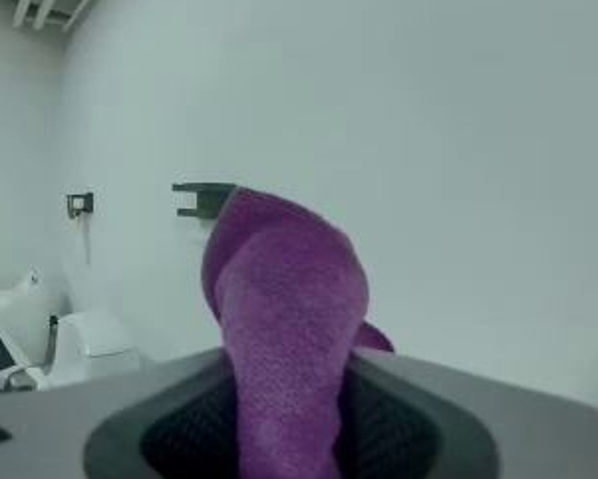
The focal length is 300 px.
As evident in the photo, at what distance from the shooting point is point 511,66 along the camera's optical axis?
0.387 m

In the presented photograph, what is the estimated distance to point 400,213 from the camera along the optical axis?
0.524 metres

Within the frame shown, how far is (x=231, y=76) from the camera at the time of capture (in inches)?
28.57

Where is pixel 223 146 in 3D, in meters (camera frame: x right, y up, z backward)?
(-0.202, 0.247, -0.759)

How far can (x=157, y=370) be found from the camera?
0.084m

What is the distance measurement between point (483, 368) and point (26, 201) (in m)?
2.712

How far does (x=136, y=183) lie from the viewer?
105.3 cm

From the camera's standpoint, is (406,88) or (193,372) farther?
(406,88)

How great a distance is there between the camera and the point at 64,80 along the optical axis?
5.665 feet

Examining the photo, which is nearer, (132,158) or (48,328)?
(132,158)

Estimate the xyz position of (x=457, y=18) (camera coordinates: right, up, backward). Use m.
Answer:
(0.292, 0.387, -0.418)

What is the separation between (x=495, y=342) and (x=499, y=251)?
0.154 m

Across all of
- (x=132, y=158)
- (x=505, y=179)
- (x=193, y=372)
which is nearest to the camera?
(x=193, y=372)

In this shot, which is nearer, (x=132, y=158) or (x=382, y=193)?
(x=382, y=193)

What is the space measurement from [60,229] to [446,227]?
2.281m

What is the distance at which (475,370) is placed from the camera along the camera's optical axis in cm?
46.7

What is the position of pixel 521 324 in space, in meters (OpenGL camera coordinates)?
(0.359, -0.147, -0.424)

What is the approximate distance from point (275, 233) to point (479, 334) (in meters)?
0.509

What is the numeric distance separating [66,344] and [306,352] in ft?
3.785

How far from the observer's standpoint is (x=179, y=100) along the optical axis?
860 mm

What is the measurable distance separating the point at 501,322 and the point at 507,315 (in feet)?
0.054

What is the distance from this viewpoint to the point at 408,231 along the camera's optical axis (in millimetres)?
520

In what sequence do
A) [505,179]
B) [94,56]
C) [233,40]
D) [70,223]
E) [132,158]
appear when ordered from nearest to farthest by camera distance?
[505,179] → [233,40] → [132,158] → [94,56] → [70,223]
